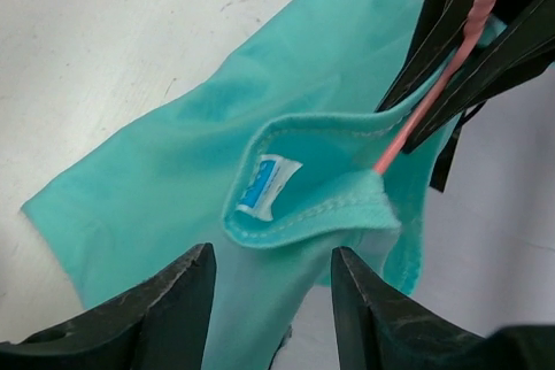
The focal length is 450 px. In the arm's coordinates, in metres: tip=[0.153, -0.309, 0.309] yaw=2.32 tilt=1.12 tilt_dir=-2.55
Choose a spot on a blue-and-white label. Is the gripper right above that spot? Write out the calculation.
Blue-and-white label: pixel (268, 183)
Going straight down, the gripper lands at: (266, 256)
Gap right in the image ≈ 0.000 m
Gap up in the image ≈ 0.027 m
Image right, in the arm's axes = (cos(yaw), sin(yaw)) = (cos(2.32), sin(2.32)) = (-0.681, 0.732)
Image up, in the arm's axes = (-sin(yaw), cos(yaw)) = (-0.732, -0.681)
Move = gap right · image right + gap up · image up = 0.000 · (-0.681, 0.732) + 0.027 · (-0.732, -0.681) = (-0.020, -0.018) m
New position = tip + move = (0.153, -0.309) + (-0.020, -0.018) = (0.133, -0.327) m
Distance to move = √((-0.020)² + (-0.018)²) = 0.027 m
Lined up (within 0.02 m)? 0.027 ≥ 0.02, so no
